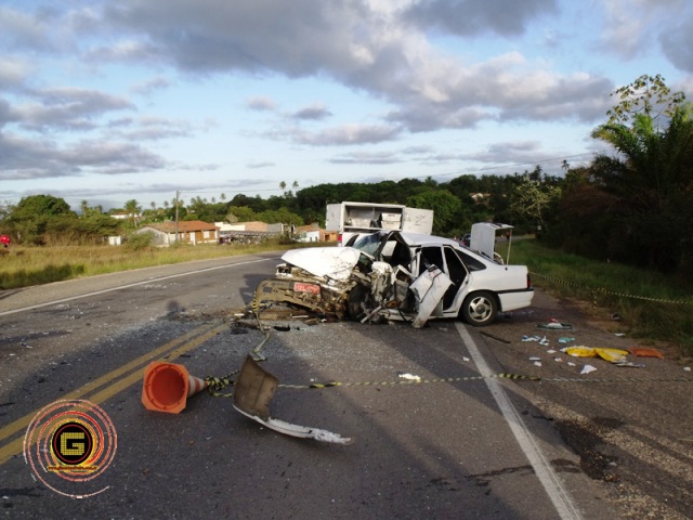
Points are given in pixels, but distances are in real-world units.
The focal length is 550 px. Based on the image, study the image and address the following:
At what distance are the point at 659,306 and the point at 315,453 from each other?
9589 mm

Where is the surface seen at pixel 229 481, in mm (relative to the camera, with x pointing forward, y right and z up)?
(3662, -785, -1479)

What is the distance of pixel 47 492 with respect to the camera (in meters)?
3.49

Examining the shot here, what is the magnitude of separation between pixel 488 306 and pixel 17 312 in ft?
28.5

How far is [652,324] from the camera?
9508mm

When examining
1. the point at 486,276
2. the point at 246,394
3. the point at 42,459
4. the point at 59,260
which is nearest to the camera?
the point at 42,459

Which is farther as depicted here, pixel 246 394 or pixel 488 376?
pixel 488 376

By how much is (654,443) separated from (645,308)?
287 inches

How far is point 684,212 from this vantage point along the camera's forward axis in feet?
52.4

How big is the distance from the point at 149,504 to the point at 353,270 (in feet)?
21.0

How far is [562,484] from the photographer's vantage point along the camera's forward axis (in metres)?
3.70

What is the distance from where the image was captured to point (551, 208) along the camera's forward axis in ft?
167

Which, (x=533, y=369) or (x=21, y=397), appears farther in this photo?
(x=533, y=369)

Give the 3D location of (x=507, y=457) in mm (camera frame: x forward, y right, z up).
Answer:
(4109, 1205, -1481)

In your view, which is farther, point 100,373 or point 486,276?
point 486,276

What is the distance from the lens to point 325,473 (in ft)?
12.6

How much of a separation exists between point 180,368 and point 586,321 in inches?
332

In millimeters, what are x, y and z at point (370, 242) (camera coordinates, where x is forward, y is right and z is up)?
(11781, 524, 384)

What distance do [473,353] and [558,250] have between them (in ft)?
103

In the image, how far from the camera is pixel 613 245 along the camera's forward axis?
21.5 metres

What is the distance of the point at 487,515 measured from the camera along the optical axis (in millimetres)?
3281

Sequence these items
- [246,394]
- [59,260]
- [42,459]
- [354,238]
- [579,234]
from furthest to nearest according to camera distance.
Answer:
1. [579,234]
2. [59,260]
3. [354,238]
4. [246,394]
5. [42,459]

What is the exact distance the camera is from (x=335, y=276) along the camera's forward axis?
945 centimetres
